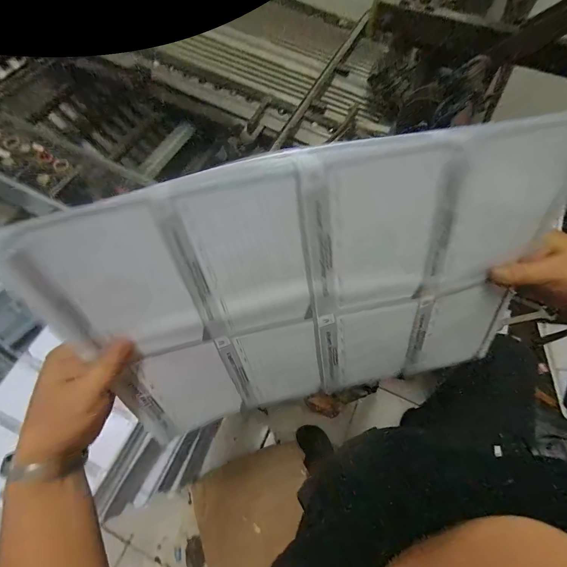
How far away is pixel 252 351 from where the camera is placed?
0.34 metres

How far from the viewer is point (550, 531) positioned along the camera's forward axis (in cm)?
16.1

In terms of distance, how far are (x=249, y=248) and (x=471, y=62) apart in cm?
65.7

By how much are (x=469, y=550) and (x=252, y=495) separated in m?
1.20

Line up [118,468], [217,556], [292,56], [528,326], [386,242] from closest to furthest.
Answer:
[386,242] < [528,326] < [118,468] < [292,56] < [217,556]

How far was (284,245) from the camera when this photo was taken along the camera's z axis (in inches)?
10.00

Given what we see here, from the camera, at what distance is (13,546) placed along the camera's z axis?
24.3 centimetres

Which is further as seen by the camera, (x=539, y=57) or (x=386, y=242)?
(x=539, y=57)

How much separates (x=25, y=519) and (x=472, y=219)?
453 mm

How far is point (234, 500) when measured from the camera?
45.10 inches

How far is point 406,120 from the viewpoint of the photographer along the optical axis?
0.71 metres

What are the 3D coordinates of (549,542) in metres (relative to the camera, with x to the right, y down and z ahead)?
(0.143, 0.139, 0.158)

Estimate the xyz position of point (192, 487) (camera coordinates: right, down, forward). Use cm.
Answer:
(-34.3, 77.3, 114.8)

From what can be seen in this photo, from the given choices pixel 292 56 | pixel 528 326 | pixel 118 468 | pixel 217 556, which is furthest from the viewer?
pixel 217 556

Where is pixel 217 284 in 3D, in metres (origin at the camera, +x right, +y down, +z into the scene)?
(-0.059, 0.001, 0.271)

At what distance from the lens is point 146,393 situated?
1.109 feet

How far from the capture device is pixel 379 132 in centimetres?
70.9

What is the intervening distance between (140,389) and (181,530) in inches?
43.09

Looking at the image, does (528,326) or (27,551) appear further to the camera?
(528,326)

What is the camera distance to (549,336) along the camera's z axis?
0.35m

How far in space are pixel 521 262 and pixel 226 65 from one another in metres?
0.83

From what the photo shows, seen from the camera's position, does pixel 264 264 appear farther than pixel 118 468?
No

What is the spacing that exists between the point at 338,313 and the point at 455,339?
195 mm
